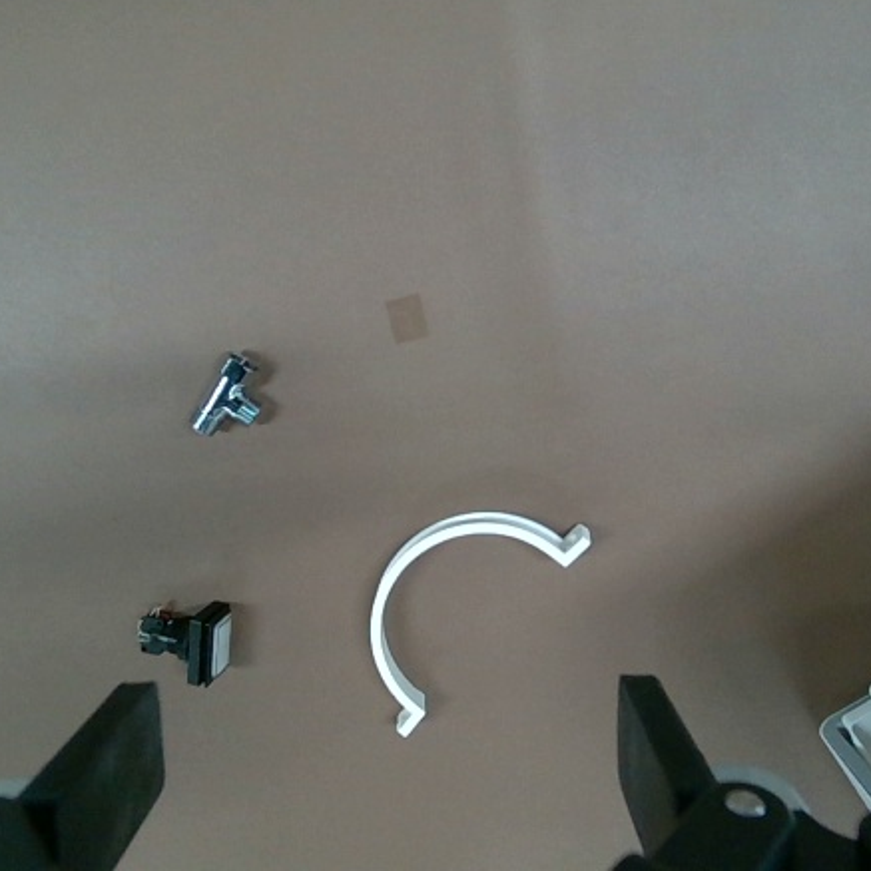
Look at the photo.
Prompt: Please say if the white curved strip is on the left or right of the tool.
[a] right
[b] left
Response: [a]

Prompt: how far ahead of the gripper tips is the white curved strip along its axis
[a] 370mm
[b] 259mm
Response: [a]

